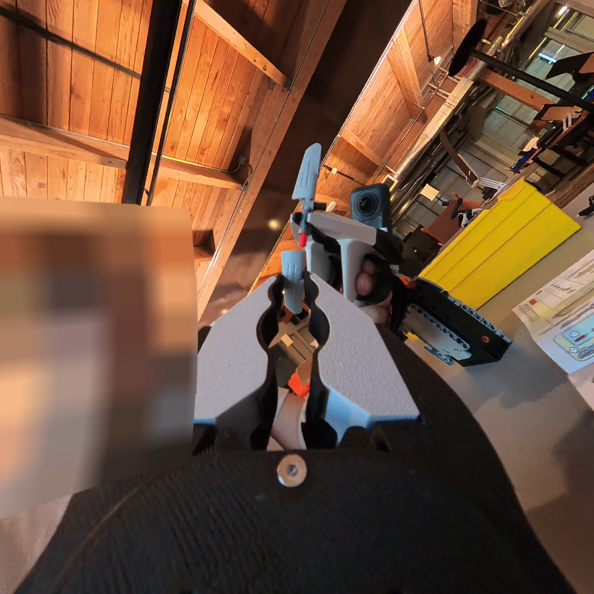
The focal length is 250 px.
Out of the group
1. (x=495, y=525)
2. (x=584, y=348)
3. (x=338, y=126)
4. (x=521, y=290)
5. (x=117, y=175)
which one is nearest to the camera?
(x=495, y=525)

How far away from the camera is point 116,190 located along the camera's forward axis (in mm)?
2515

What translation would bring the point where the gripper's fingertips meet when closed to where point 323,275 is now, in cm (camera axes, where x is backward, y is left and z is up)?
(-6.2, -2.4, 0.5)

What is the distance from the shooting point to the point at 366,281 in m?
0.193

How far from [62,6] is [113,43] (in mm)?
296

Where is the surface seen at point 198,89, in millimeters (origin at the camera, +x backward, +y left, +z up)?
(-2436, 963, 2030)

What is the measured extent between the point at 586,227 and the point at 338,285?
0.366 metres

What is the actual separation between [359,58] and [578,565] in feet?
11.131

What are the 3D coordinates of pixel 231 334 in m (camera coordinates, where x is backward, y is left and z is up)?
(-0.090, 0.024, -0.014)

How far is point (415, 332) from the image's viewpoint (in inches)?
11.96

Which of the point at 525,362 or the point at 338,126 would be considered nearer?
the point at 525,362

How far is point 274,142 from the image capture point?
121.20 inches

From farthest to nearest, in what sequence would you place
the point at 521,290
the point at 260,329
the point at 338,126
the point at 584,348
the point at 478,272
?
the point at 338,126 → the point at 478,272 → the point at 521,290 → the point at 584,348 → the point at 260,329

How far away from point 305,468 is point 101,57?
2.864 meters

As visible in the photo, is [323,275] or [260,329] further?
[323,275]

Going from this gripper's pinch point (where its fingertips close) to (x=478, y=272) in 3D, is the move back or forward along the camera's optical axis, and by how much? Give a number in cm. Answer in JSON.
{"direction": "forward", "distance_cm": 25.3}

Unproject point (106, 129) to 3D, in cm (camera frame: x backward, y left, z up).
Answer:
(-213.8, 163.7, 143.8)

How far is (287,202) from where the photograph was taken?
3230mm

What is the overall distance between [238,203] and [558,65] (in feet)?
11.615

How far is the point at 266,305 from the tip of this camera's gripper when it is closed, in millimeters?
52

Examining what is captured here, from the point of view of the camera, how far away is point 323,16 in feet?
8.121

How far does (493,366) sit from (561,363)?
0.086 metres

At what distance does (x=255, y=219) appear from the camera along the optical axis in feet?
11.600

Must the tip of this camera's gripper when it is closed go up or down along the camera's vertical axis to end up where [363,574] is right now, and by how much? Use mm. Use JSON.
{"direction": "down", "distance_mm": 56}

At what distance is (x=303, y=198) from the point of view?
159mm

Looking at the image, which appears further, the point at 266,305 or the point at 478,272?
the point at 478,272

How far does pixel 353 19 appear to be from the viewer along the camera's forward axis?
7.730ft
